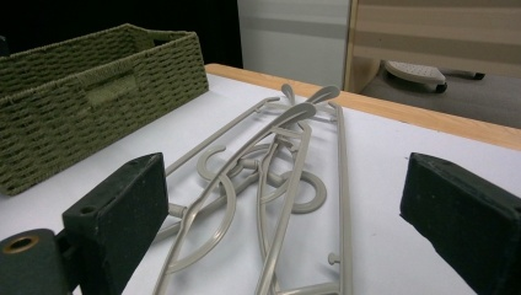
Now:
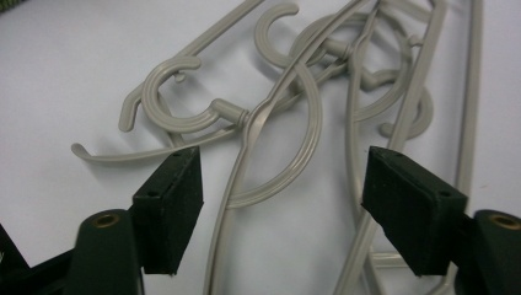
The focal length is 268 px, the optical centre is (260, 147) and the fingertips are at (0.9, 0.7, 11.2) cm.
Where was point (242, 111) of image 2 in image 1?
[183, 207]
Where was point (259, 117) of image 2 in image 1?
[193, 209]
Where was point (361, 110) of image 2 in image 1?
[266, 196]
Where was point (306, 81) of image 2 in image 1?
[226, 184]
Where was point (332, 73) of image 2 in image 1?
[250, 179]
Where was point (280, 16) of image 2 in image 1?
[214, 153]
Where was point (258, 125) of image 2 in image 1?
[192, 215]
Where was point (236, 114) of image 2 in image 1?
[179, 211]
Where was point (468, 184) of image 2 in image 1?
[350, 238]
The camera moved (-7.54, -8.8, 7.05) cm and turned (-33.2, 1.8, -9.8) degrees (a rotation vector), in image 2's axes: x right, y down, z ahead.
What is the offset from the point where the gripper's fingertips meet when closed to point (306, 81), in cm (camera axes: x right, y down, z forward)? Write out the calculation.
In image 1: (226, 184)
Lens distortion: small
Without the rotation = (226, 184) rotated by (33.2, -1.8, 9.8) degrees = (221, 12)
Shift in x = 221 - 306 = -85 px
Pixels from centre = 221 - 260 = -39 px
Depth = (focal length * move right - pixels from centre * move ahead) / shift = (268 * (-7.54) - (-39) * 7.05) / (-85) = (-2020.72 - (-274.95)) / (-85) = -1745.77 / (-85) = 20.5 cm
Right of the camera = (x - centre x) * depth / focal length = (306 - 260) * 20.5 / 268 = 3.5 cm
Down from the camera = (y - centre y) * depth / focal length = (81 - 147) * 20.5 / 268 = -5.0 cm
From the fingertips = (right, down, depth) - fingertips = (3.5, -5.0, 20.5) - (0.9, 0.7, 11.2) = (2.6, -5.7, 9.3) cm
Between the fingers? no
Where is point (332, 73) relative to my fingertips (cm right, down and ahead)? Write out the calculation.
In image 1: (250, 179)
Lens distortion: small
Without the rotation = (250, 179) rotated by (33.2, -1.8, 9.8) degrees = (249, 11)
Shift in x = 249 - 332 = -83 px
Pixels from centre = 249 - 260 = -11 px
Depth = (focal length * move right - pixels from centre * move ahead) / shift = (268 * (-7.54) - (-11) * 7.05) / (-83) = (-2020.72 - (-77.55)) / (-83) = -1943.17 / (-83) = 23.4 cm
Right of the camera = (x - centre x) * depth / focal length = (332 - 260) * 23.4 / 268 = 6.3 cm
Down from the camera = (y - centre y) * depth / focal length = (73 - 147) * 23.4 / 268 = -6.5 cm
From the fingertips = (right, down, depth) - fingertips = (6.3, -6.5, 23.4) - (0.9, 0.7, 11.2) = (5.4, -7.2, 12.2) cm
Between the fingers? no
